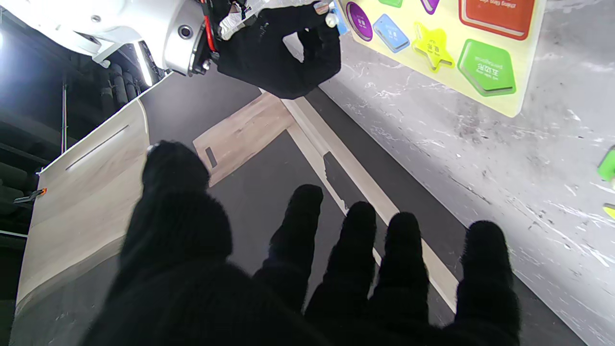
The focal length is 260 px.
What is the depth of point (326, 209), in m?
0.598
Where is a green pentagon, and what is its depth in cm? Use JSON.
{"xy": [486, 67], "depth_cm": 19.4}
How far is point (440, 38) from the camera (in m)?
0.214
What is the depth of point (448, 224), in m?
0.491
